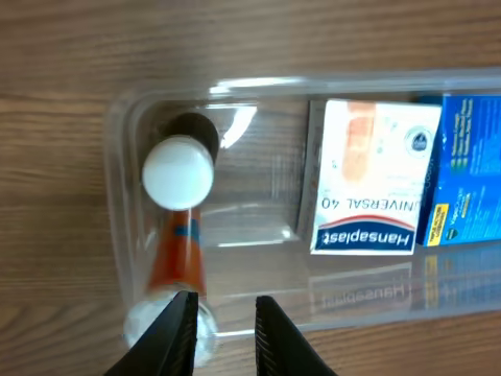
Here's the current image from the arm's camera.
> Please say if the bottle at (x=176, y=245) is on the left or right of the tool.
left
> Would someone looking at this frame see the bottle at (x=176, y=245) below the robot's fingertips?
no
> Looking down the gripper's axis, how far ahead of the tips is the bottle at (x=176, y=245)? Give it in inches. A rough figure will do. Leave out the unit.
3
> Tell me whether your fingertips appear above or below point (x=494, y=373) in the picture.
above
